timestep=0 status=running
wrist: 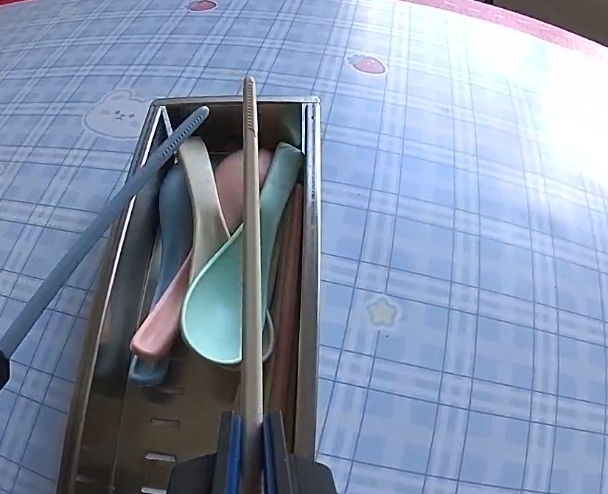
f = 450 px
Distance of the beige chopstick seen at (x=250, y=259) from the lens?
Around 0.147m.

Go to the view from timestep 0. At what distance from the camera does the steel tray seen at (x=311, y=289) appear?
0.185m, roughly.

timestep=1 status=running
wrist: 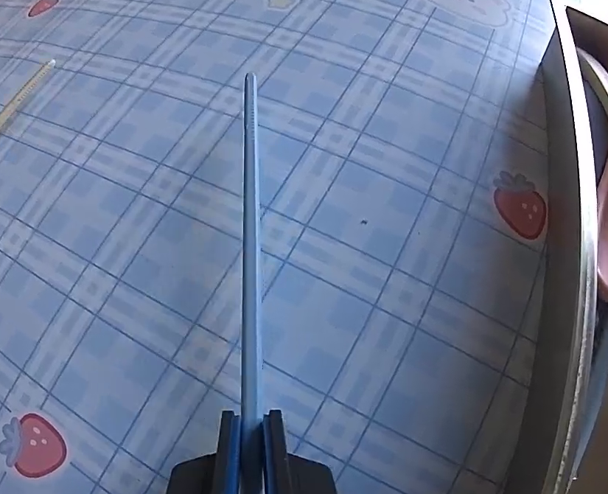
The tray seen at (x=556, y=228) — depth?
I'd say 0.153m.

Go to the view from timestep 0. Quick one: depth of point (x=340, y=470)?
Maybe 0.182m.

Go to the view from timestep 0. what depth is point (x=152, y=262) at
Around 0.225m.

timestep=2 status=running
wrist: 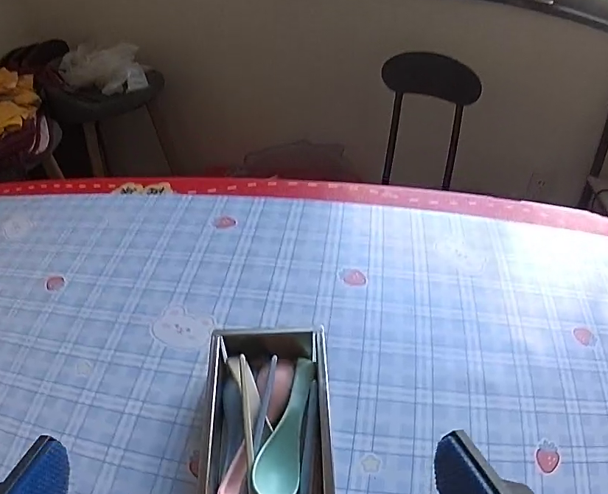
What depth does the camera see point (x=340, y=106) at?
That's 1.273m.

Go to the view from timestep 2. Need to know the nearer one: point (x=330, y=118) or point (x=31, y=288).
Looks like point (x=31, y=288).

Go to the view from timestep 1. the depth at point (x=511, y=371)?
0.142m or so.

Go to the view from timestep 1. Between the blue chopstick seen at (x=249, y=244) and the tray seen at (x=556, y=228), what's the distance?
Roughly 0.114m.

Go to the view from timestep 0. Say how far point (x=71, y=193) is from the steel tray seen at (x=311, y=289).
~0.179m

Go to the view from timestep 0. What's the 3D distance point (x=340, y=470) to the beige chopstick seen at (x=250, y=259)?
Approximately 0.105m.

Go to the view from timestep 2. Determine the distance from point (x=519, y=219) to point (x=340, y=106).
I get 0.810m.

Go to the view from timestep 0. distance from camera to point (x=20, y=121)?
I'd estimate 0.307m.

